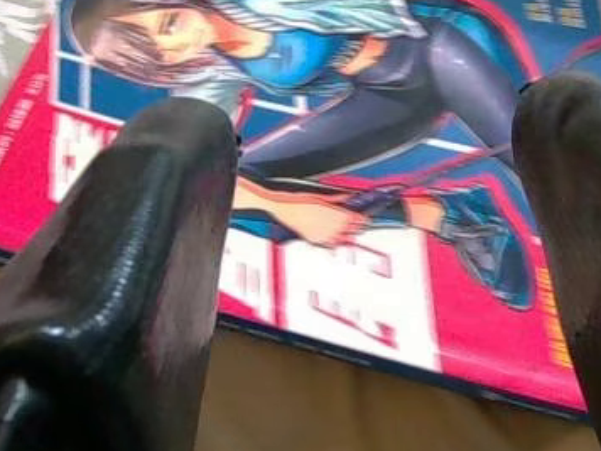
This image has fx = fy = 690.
pixel [54, 218] camera range ... 6.7 cm.
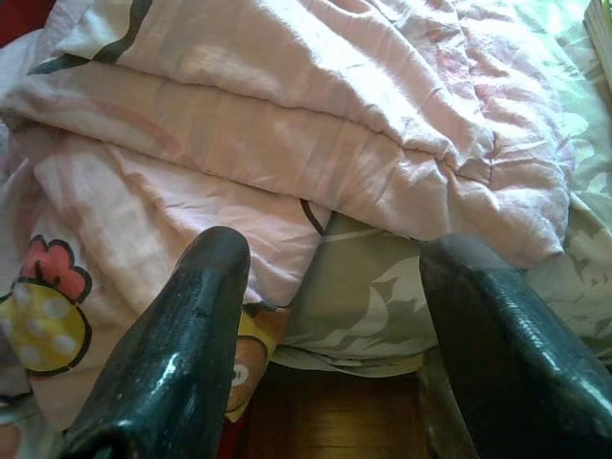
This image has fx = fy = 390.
pixel [207, 289] camera range ... 6.9 cm.
